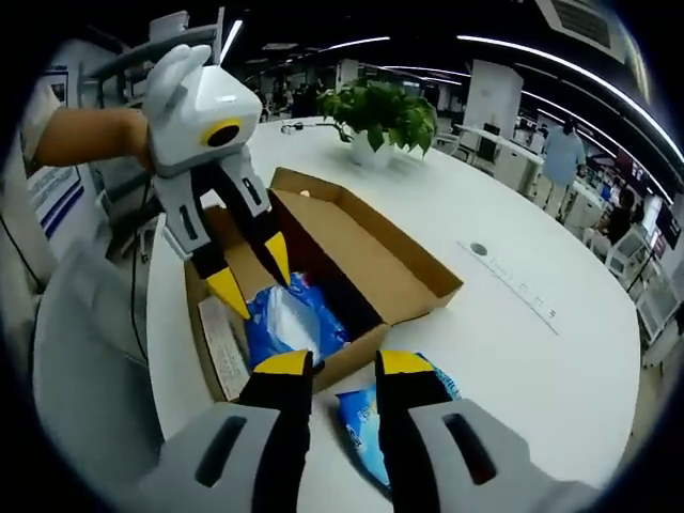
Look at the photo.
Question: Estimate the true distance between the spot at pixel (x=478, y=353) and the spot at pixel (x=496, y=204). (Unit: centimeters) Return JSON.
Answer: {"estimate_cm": 53.6}

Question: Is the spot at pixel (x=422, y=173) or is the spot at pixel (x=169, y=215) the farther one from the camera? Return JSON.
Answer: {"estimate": "spot at pixel (x=422, y=173)"}

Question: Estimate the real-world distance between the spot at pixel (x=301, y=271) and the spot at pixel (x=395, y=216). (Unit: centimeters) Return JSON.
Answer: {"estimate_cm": 25.6}

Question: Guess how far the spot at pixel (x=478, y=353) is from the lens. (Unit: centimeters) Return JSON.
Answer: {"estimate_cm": 23.9}

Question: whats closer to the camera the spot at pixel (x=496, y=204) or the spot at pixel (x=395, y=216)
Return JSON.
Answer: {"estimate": "spot at pixel (x=395, y=216)"}

